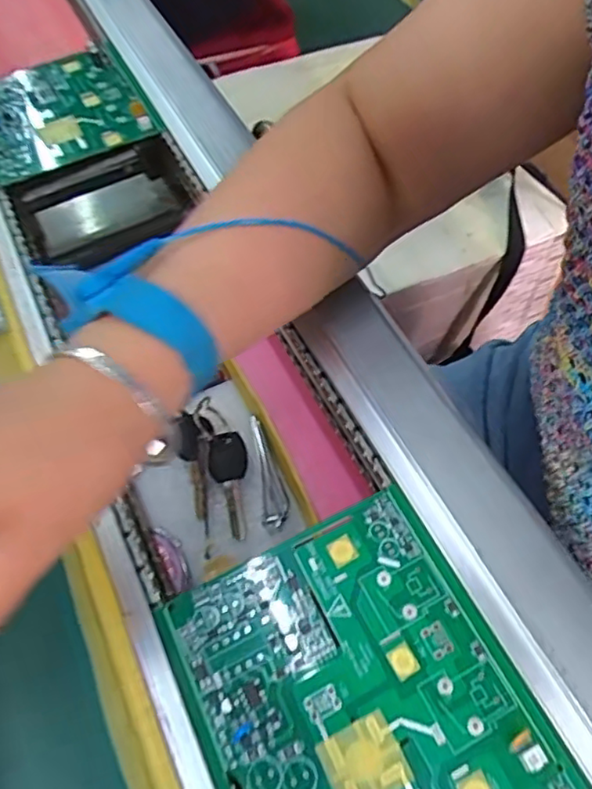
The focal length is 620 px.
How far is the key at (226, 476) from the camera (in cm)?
38.4
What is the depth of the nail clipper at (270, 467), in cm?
38.8
